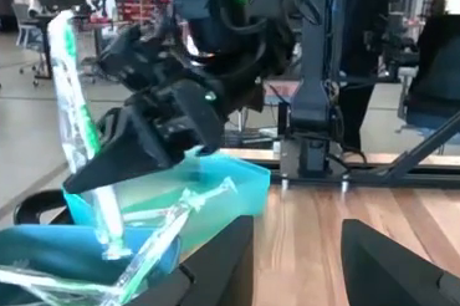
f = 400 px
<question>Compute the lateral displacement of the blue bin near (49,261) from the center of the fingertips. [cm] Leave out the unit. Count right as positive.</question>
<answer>-24.5</answer>
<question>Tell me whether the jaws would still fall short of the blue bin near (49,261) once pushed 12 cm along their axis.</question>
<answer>yes</answer>
